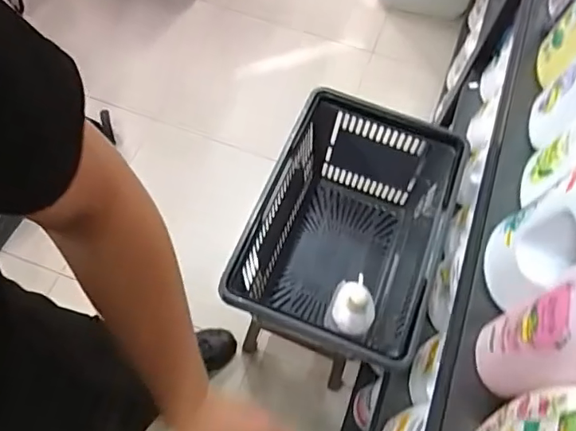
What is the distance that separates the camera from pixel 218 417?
0.488 metres

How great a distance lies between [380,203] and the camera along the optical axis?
120.1 cm

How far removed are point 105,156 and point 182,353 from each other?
20.4 cm

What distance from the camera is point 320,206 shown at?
120.2 cm

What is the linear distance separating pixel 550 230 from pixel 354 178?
0.665 metres

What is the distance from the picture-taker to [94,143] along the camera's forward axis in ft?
1.187

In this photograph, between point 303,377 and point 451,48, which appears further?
point 451,48

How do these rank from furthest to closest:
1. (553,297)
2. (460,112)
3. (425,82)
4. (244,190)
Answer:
(425,82)
(244,190)
(460,112)
(553,297)

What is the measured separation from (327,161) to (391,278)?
297mm

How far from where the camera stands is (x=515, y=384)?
506 millimetres

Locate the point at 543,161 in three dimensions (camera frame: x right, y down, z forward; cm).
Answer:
(31.5, -6.6, 63.7)

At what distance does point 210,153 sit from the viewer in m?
1.783

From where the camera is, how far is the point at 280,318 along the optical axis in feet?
2.639

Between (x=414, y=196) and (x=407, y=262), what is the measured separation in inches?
5.90

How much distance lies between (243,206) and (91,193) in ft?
4.586

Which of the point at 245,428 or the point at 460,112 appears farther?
the point at 460,112

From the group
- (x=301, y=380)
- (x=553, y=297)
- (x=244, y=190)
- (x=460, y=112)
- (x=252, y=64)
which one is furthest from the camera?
(x=252, y=64)

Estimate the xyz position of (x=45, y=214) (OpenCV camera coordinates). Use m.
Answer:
(-0.181, -0.001, 0.380)

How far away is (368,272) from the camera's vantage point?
3.663 feet

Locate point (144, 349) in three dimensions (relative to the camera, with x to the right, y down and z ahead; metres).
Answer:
(-0.134, 0.125, 0.475)

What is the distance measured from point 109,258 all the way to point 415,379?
25.29 inches

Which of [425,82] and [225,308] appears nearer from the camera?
[225,308]

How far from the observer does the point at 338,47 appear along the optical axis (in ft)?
6.961
